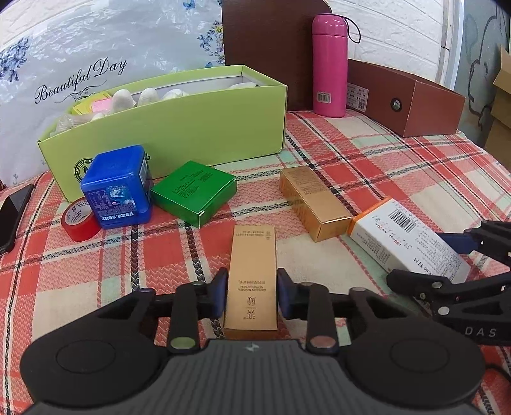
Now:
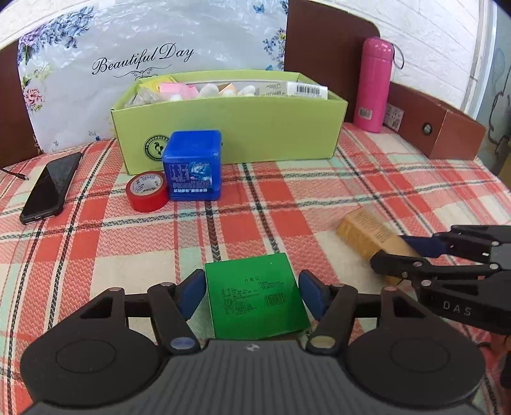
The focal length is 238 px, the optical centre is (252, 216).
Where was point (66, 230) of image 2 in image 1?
[16, 266]
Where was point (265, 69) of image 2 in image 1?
[203, 67]
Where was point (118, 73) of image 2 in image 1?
[58, 98]
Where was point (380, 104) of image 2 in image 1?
[339, 85]
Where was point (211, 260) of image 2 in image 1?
[130, 290]
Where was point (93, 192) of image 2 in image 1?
[38, 225]
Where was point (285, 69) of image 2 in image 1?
[226, 63]
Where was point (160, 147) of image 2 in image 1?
hidden
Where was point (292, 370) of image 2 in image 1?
on the gripper
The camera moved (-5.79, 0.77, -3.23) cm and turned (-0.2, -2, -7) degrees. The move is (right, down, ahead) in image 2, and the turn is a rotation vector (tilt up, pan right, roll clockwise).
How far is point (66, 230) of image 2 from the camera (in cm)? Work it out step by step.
Same point in image 1: (16, 266)
Lens distortion: too large to triangulate
Estimated depth ≈ 19.7 cm
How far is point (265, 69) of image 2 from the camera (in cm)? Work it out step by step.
Same point in image 1: (203, 67)
Lens distortion: too large to triangulate
Estimated depth ≈ 35.4 cm
